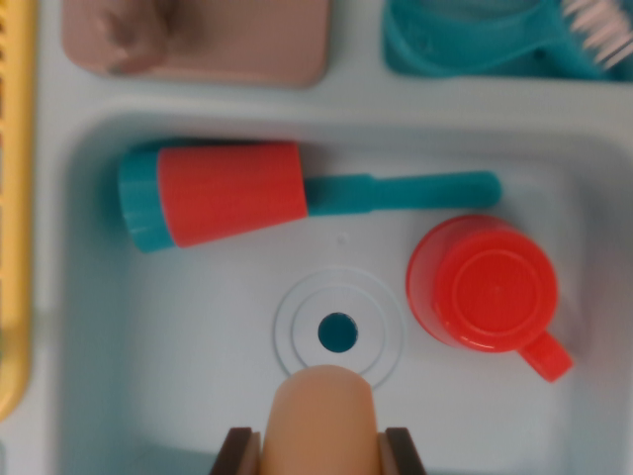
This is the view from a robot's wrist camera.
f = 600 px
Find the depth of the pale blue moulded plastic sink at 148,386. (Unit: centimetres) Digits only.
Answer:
27.2
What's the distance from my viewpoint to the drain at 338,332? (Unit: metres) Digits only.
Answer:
0.272
